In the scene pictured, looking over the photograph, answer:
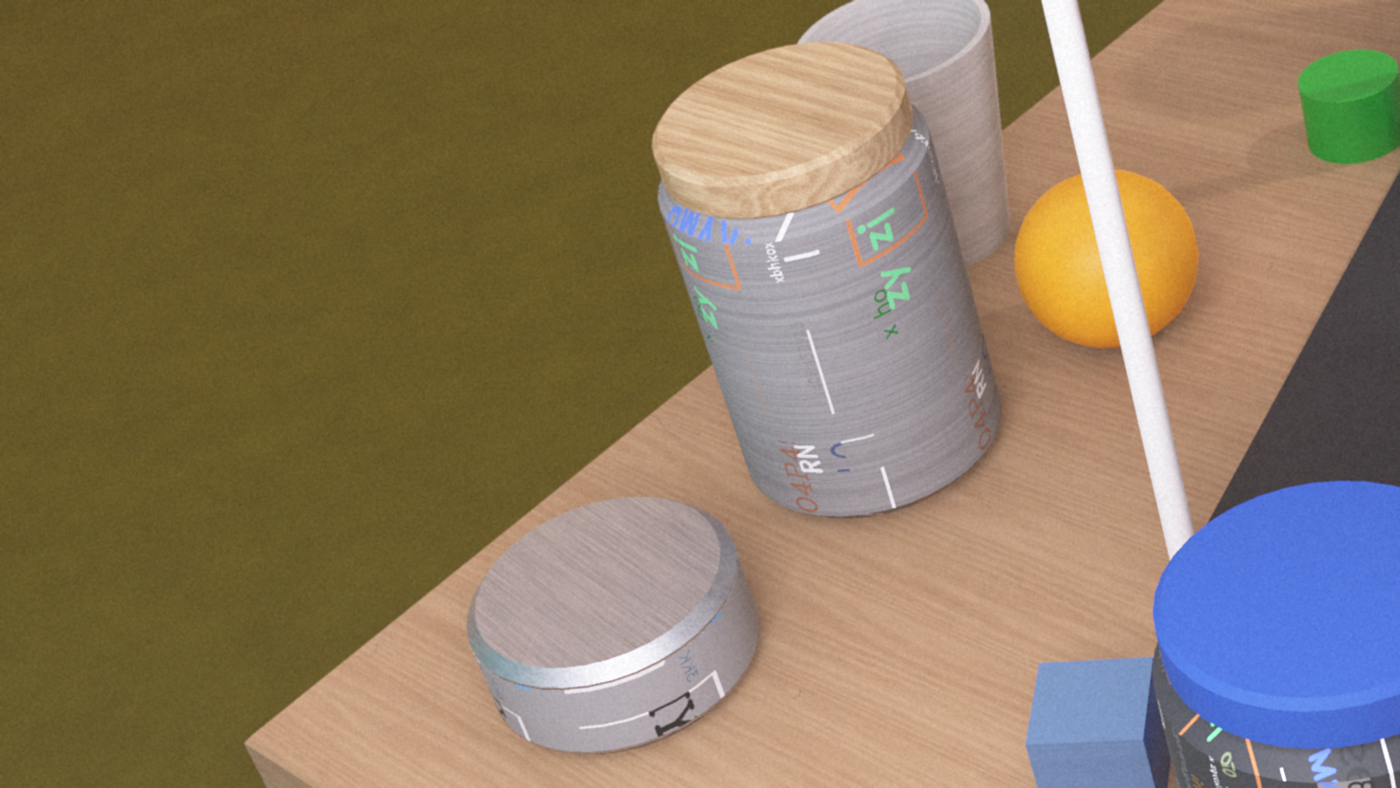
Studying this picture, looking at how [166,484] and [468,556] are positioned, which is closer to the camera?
[468,556]

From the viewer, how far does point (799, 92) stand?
80.5cm

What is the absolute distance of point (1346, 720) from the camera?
1.839 ft

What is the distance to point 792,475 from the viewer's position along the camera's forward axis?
83.8 centimetres

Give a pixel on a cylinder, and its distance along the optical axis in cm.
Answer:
[1351,106], 91.6 cm

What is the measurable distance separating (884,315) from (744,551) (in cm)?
9.8

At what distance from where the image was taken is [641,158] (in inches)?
99.87

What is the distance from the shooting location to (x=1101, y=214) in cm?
69.0

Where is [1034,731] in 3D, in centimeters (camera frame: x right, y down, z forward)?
(8.8, 8.9, 70.2)

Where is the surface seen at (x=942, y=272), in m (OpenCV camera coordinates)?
(0.074, -0.037, 0.810)

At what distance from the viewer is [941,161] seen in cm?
91.3

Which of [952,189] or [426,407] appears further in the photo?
[426,407]

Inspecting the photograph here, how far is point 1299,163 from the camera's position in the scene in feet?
3.08

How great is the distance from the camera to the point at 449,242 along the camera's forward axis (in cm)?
250.9

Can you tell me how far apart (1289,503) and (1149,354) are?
0.365ft

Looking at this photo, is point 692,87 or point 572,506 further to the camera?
point 572,506

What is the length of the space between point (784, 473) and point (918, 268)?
0.275 ft

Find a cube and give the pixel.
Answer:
(1097, 726)

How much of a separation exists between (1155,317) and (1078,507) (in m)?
0.08
